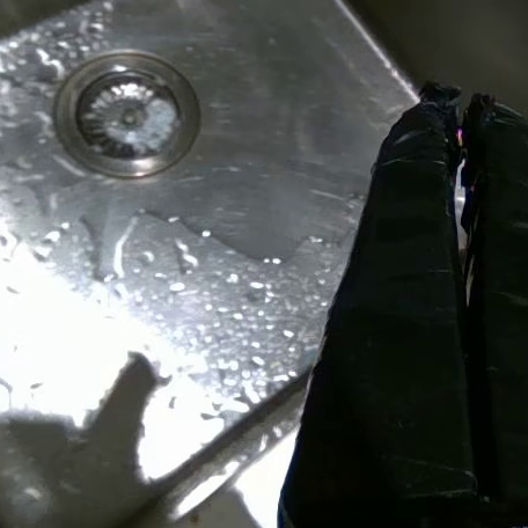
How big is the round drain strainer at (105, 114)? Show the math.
True size ~ 11.2 cm
Opposite edges: (56, 114), (198, 114)
Size in pixels = 198 - 56 = 142 px
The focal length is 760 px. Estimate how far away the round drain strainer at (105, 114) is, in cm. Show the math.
Distance = focal length * true size / size in pixels = 760 * 11.2 / 142 = 59.9 cm
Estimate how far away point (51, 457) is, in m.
0.52
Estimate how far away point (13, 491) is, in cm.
50.0
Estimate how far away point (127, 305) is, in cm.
57.0
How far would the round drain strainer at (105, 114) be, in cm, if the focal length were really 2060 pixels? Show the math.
Distance = focal length * true size / size in pixels = 2060 * 11.2 / 142 = 162.5 cm
